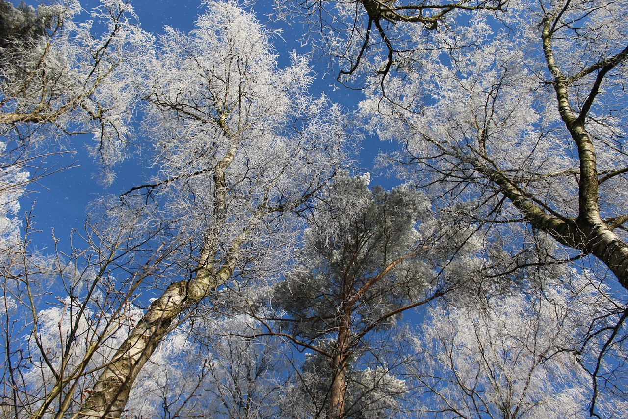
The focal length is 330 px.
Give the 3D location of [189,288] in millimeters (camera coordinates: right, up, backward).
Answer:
(-1264, -803, -3398)

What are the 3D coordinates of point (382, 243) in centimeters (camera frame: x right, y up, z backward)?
(182, -90, -888)

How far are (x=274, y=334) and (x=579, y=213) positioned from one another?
10.4 feet

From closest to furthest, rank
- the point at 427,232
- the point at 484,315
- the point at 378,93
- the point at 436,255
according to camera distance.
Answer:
the point at 484,315 < the point at 436,255 < the point at 427,232 < the point at 378,93

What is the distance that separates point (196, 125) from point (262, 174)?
3.96 ft

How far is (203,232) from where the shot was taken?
313 cm

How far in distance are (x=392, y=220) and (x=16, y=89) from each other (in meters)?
7.90

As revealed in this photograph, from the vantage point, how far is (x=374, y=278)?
6520 mm

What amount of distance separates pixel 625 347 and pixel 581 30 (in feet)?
14.3

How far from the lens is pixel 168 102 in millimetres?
5516

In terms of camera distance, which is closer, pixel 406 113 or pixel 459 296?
pixel 459 296

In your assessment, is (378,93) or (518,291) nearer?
(518,291)

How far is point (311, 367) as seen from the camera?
1016 centimetres

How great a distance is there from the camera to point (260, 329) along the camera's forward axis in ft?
16.7

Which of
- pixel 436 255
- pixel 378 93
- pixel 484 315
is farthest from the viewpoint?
pixel 378 93

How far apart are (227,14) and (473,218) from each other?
5.43 meters

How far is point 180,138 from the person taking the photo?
454cm

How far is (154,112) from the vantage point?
5.97m

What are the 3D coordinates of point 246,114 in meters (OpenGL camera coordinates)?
(-1.13, 1.59, -5.61)

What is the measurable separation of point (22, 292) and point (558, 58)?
701 centimetres

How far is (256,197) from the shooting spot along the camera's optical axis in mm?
4816

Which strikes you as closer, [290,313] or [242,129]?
[242,129]

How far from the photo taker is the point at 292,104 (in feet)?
20.3
